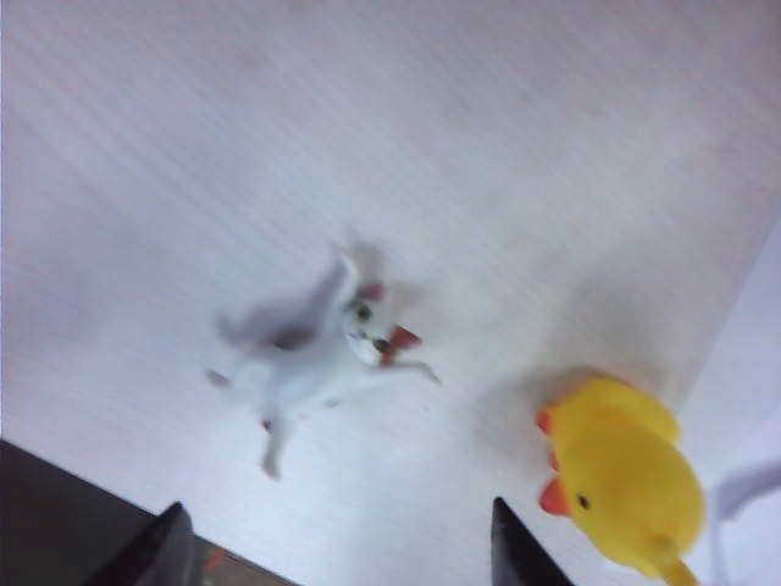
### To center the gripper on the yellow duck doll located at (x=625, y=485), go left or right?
right

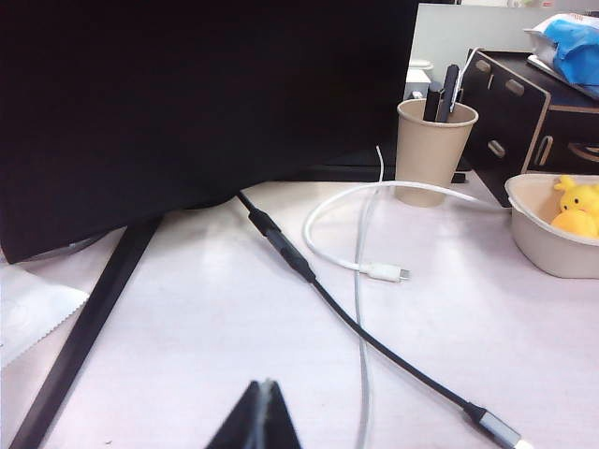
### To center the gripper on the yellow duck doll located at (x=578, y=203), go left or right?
right

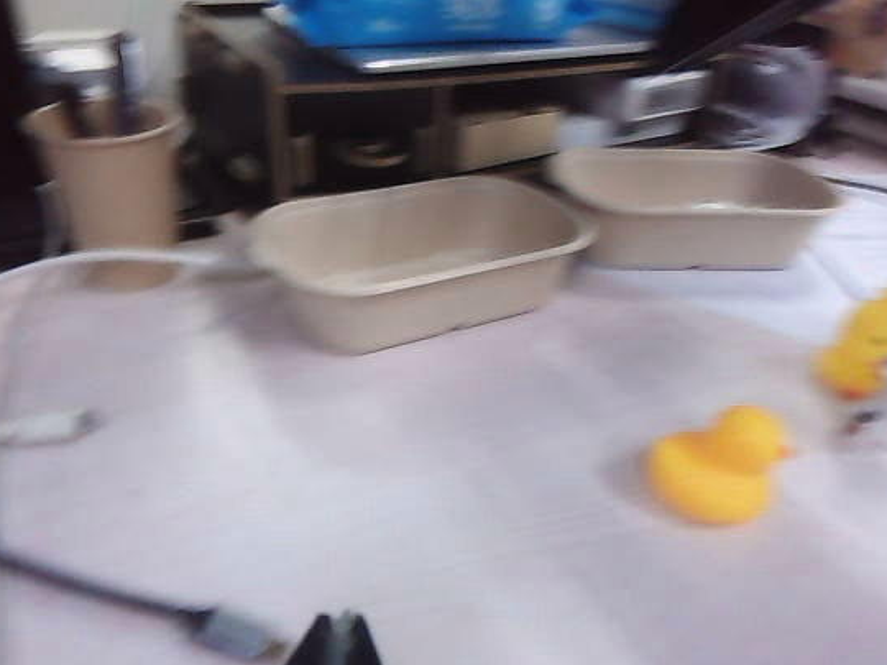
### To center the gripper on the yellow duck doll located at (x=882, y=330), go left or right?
right

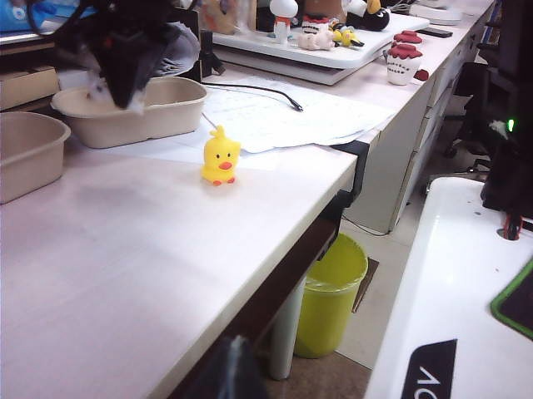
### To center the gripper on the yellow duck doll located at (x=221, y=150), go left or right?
left

